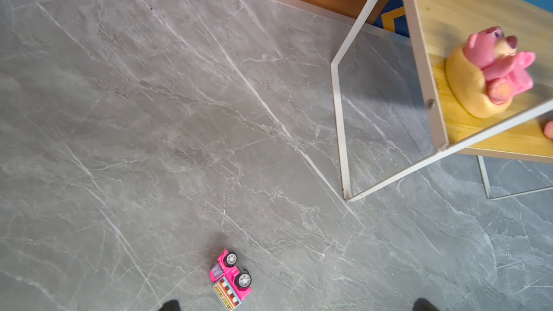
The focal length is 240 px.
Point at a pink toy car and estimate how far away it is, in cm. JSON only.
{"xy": [233, 280], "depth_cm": 23.3}
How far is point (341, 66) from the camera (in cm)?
39.1
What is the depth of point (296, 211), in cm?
30.0
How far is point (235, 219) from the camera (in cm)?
27.3
